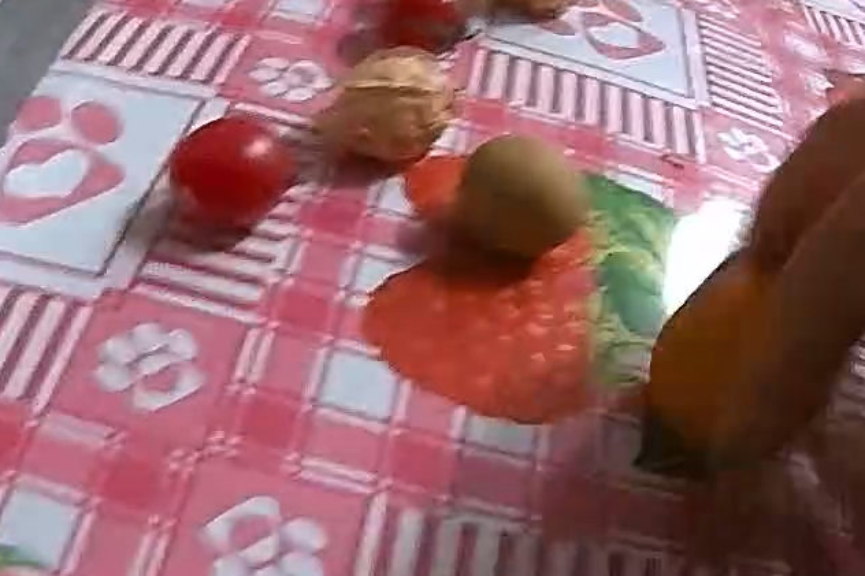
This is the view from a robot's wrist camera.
If the robot picked up the kiwi located at (522,196), it would carry it to the orange located at (727,360) by moving it to the right in the frame.
The answer for where the orange located at (727,360) is vertically in the image relative to the kiwi located at (522,196) is down.
